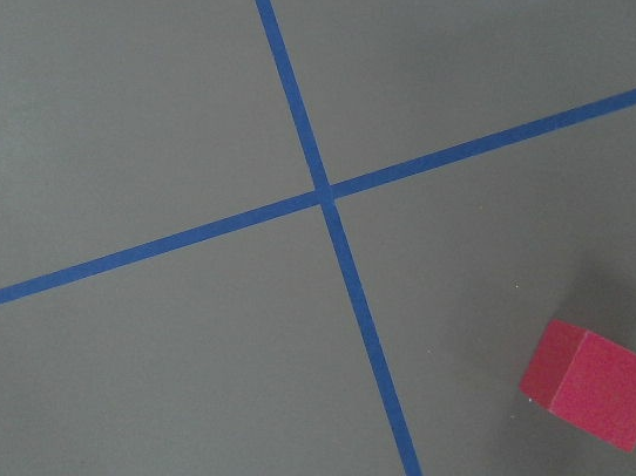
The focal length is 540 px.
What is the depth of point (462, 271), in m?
0.360
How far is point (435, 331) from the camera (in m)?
0.358
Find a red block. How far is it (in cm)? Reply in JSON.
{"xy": [590, 381], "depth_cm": 30.1}
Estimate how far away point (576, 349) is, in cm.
30.4
